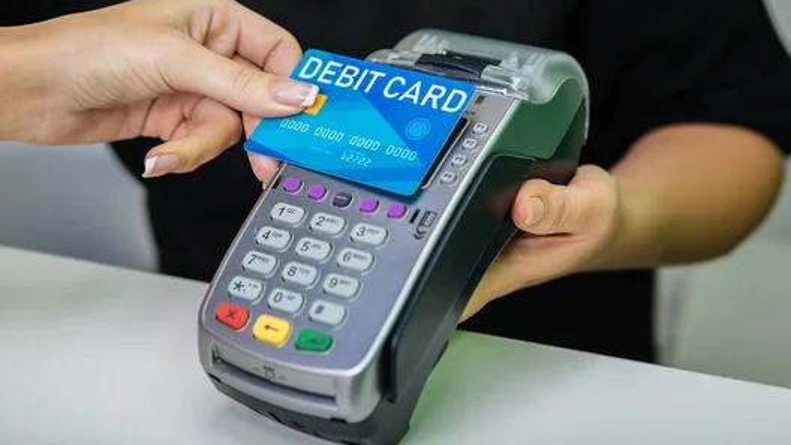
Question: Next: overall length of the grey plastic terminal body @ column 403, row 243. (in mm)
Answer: 186 millimetres

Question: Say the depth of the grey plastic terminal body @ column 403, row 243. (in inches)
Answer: 23.2 inches

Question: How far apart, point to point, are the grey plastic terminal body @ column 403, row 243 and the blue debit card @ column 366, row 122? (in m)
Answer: 0.069 metres

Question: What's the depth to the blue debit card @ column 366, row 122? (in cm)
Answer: 63.5 centimetres

